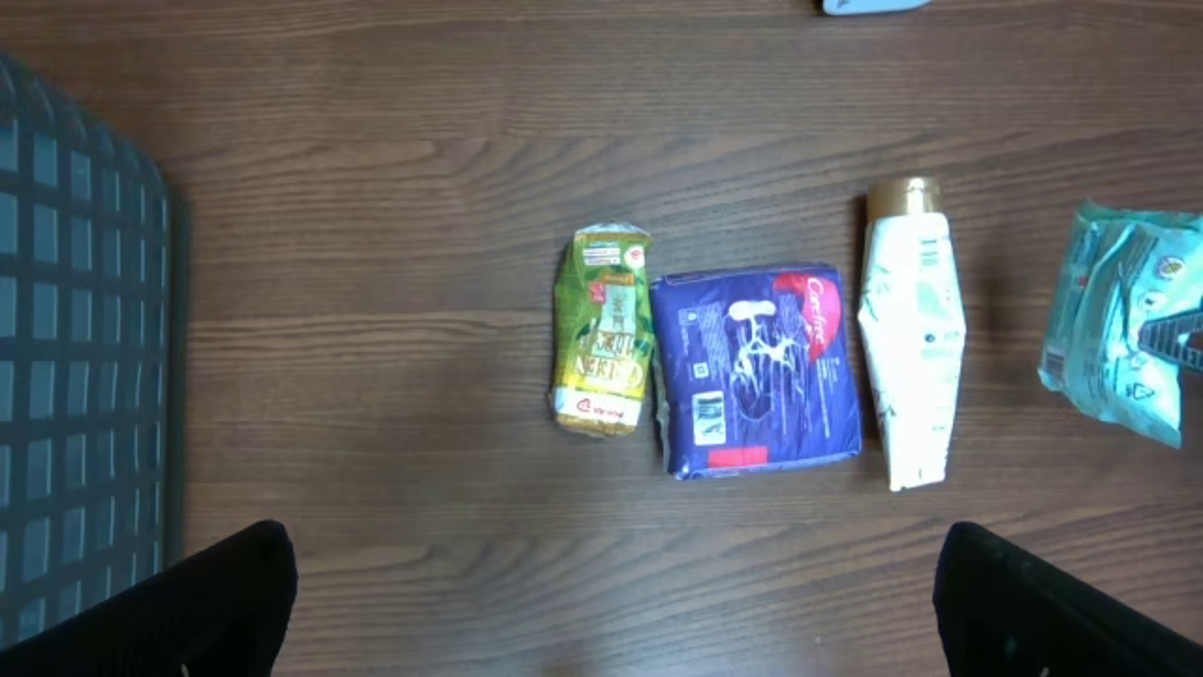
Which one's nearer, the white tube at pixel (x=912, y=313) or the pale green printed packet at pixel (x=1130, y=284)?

The pale green printed packet is the nearer one.

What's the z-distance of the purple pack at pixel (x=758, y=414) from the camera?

Depth: 0.376 meters.

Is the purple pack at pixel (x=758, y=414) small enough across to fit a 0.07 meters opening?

No.

